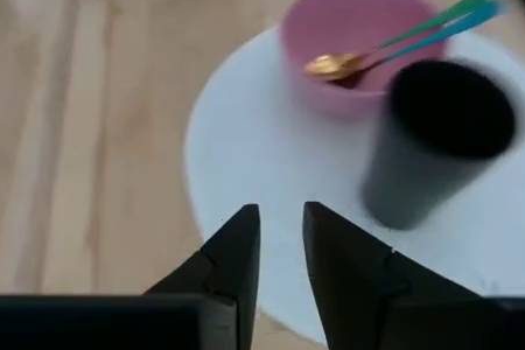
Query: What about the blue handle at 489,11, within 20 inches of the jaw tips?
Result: Yes
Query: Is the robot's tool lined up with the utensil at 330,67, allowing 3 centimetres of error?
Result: No
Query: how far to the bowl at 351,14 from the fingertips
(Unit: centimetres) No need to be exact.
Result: About 34 centimetres
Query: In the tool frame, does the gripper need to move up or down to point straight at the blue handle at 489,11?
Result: Up
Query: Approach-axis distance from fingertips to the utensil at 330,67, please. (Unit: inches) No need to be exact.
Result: About 12 inches
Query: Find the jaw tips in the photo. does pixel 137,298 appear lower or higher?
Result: Lower
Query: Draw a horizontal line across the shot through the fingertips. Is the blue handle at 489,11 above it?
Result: Yes
